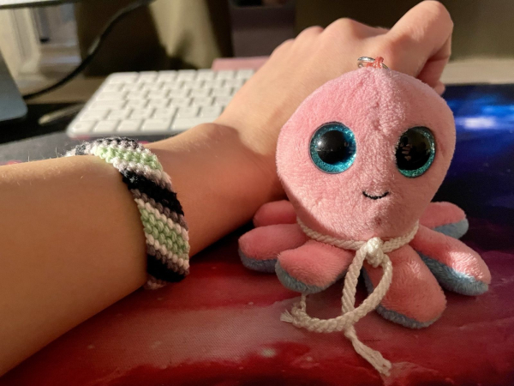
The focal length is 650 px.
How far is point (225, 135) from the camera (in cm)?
32.6
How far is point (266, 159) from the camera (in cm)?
32.3
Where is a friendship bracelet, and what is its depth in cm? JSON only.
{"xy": [148, 206], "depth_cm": 25.6}
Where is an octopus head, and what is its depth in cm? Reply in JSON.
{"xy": [366, 153], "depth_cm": 23.6}
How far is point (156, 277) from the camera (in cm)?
26.5
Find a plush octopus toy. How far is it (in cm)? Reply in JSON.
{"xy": [367, 205], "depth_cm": 24.0}
